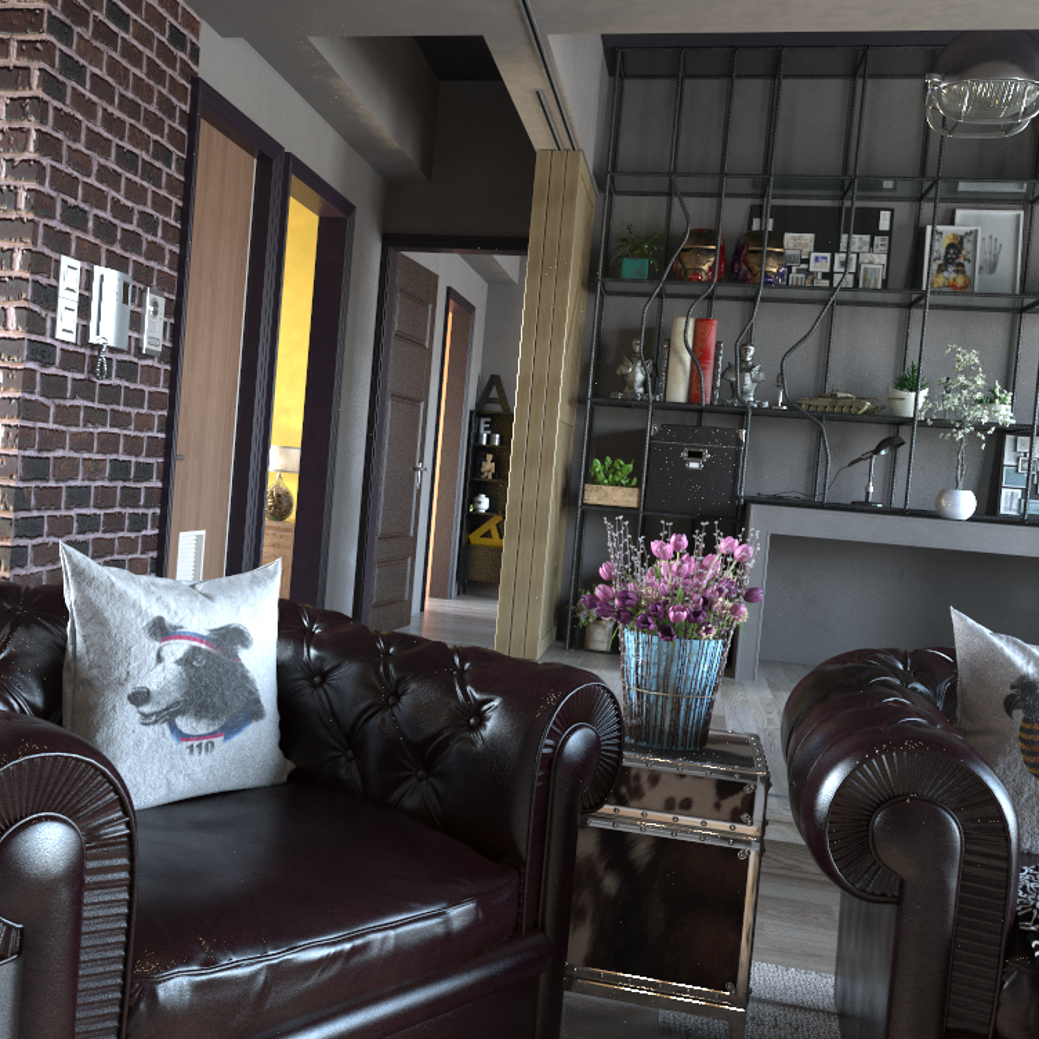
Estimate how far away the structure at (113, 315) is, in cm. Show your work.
Opposite edges: (111, 268), (104, 377)
Physical span ≈ 36.8 cm
Span in the image = sqrt((111 - 104)^2 + (377 - 268)^2) = 109 px
Focal length ≈ 1230 px
Distance = focal length * physical span / span in the image = 1230 * 36.8 / 109 = 415.3 cm
